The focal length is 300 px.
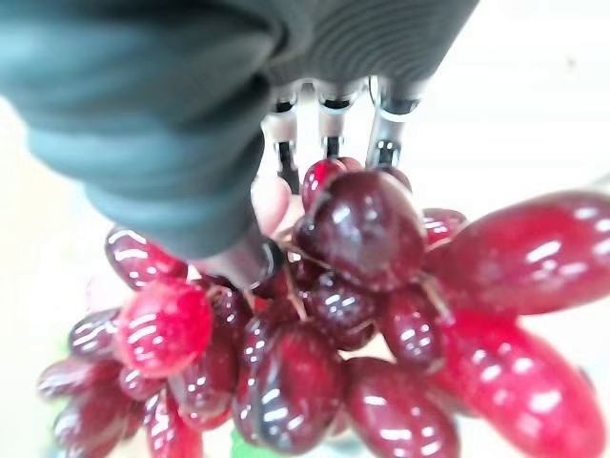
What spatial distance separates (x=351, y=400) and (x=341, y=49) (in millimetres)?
92

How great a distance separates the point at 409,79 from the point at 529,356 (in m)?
0.081

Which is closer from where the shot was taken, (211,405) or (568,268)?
(568,268)

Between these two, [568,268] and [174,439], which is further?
[174,439]

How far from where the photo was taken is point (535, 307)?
74 mm

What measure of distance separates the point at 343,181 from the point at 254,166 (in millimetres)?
31

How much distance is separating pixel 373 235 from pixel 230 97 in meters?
0.050

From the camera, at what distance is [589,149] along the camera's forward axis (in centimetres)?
21.9

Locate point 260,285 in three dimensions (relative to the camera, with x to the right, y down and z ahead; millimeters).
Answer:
(-11, 15, 106)

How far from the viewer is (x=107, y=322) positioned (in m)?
0.107

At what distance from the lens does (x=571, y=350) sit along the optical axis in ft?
0.623

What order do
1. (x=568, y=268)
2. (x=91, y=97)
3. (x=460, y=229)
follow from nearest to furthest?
(x=91, y=97), (x=568, y=268), (x=460, y=229)

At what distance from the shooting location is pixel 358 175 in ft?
0.286

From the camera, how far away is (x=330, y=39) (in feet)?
0.206

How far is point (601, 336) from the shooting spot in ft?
0.612

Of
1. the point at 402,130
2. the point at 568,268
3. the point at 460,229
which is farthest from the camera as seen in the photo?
the point at 402,130

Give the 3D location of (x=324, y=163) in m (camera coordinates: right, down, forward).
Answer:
(0.016, -0.038, 0.144)

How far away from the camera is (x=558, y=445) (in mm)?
68

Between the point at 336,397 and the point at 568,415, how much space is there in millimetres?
54

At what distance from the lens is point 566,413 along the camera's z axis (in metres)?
0.069

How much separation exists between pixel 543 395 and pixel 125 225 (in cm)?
10.3

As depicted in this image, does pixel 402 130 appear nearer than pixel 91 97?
No

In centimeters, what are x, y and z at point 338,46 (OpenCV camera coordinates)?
(1.0, -4.3, 6.5)
